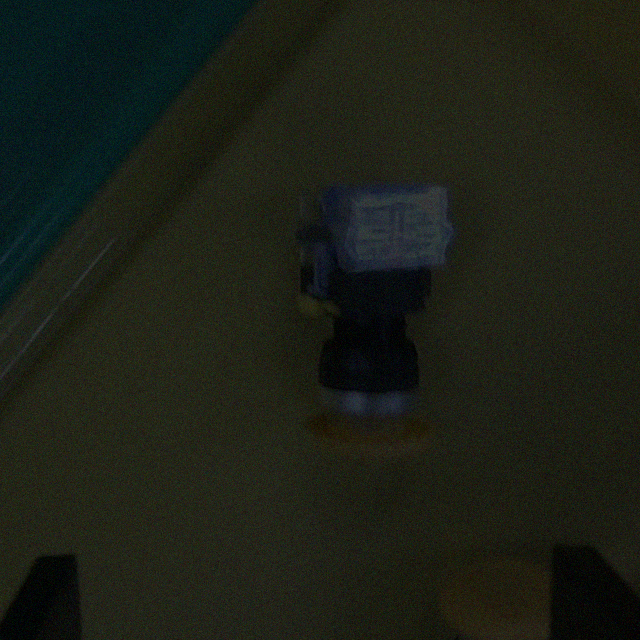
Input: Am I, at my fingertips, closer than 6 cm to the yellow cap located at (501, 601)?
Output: No
